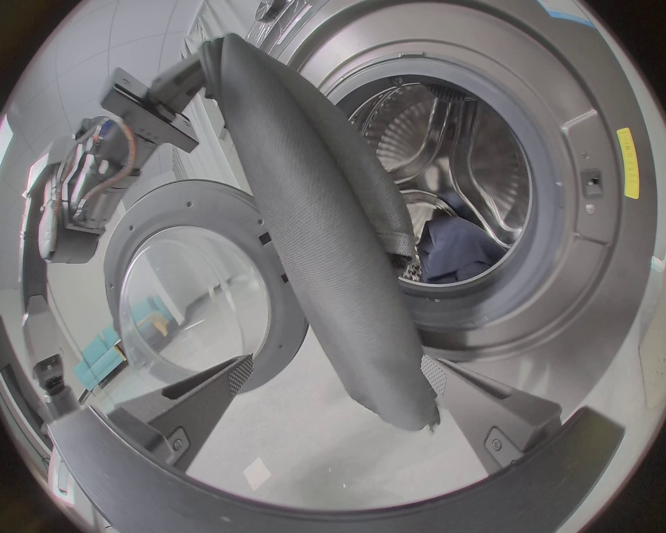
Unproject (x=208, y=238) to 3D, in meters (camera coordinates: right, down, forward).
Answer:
(-0.209, -0.047, 0.264)

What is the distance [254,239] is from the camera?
0.285 metres

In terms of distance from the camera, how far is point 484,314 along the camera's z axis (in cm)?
16.9

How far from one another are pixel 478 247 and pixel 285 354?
41.7cm

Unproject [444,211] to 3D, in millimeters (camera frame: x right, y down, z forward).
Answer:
(272, -134, 386)

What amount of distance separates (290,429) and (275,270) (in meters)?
0.509

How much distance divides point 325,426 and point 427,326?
435 millimetres

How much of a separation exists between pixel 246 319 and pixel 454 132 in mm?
566

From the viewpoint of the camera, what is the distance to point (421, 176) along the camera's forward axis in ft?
1.244

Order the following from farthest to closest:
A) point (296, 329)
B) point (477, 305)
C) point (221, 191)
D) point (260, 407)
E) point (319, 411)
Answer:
point (260, 407) > point (319, 411) > point (296, 329) > point (221, 191) > point (477, 305)

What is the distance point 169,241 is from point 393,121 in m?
0.557

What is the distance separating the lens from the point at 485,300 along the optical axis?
167 millimetres

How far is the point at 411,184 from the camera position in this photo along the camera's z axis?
1.346 feet

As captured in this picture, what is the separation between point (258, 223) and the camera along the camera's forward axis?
11.07 inches

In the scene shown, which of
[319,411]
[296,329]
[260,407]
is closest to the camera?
[296,329]

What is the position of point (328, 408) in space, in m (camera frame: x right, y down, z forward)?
(-0.015, 0.433, 0.459)

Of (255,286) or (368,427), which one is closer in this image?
(255,286)

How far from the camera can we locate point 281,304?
0.317 meters

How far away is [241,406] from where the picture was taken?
557 mm

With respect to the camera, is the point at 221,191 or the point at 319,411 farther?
the point at 319,411

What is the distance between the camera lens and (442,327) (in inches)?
8.59

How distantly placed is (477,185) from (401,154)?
0.643 ft

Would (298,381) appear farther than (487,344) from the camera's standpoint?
Yes
